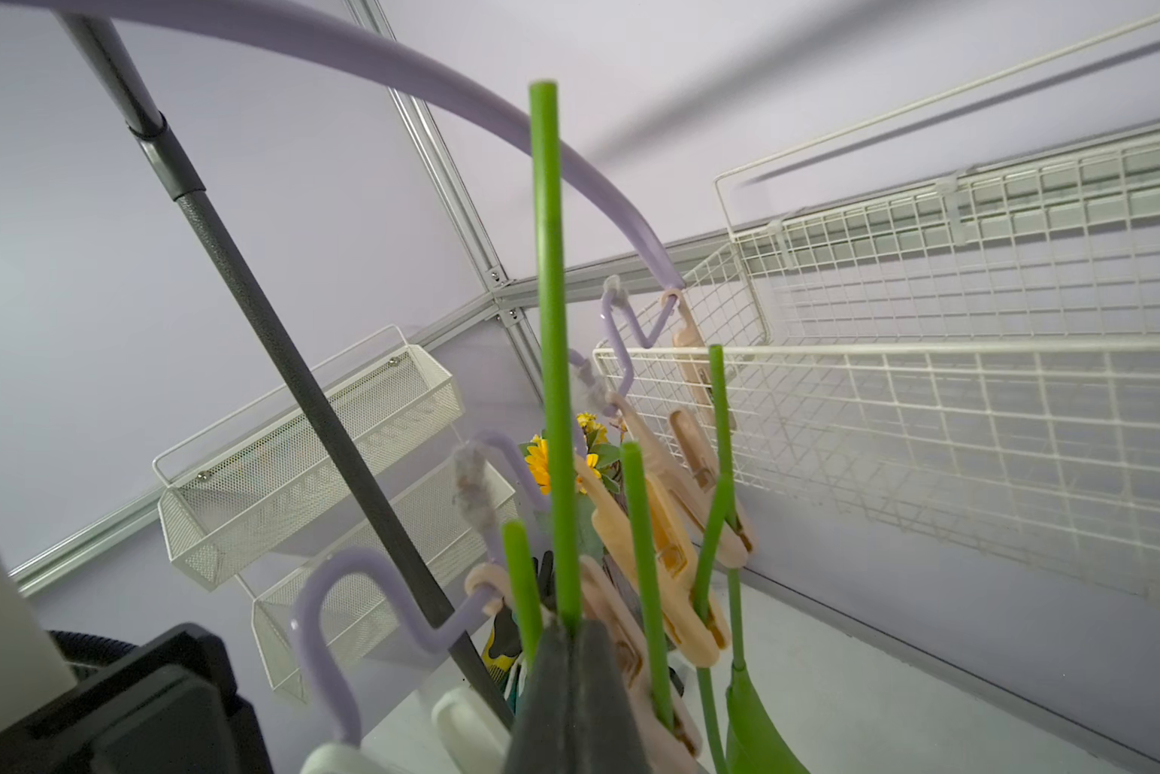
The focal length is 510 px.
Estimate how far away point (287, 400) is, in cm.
66.9
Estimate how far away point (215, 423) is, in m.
0.629
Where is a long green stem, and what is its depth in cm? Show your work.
Pixel: (560, 496)
Edge pixels: (542, 81), (568, 627)
Size in the image = sqrt((568 - 542)**2 + (627 - 81)**2) = 547 px
Real size ~ 8.4 cm
Distance = focal length * real size / size in the image = 510 * 8.4 / 547 = 7.8 cm
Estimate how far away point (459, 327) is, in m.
0.773
